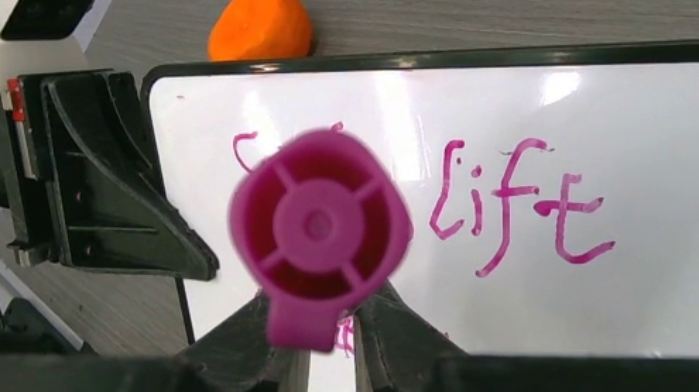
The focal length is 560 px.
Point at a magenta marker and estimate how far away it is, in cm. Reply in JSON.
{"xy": [321, 234], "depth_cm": 7.0}
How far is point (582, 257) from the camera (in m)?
0.17
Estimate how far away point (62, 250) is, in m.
0.29
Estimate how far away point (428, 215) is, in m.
0.20
